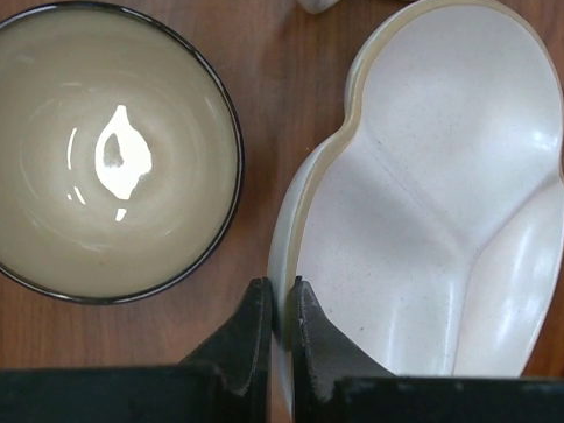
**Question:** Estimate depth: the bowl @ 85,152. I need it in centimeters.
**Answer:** Approx. 25.0 centimeters.

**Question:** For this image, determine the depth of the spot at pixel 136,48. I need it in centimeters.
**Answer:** Approx. 21.0 centimeters.

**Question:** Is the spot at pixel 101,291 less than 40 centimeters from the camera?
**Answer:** Yes.

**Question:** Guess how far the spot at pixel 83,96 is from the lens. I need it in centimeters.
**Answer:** Approx. 24.2 centimeters.

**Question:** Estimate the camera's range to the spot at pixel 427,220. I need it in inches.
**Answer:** Approx. 7.5 inches.

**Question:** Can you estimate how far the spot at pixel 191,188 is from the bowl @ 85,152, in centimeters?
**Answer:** Approx. 6.5 centimeters.

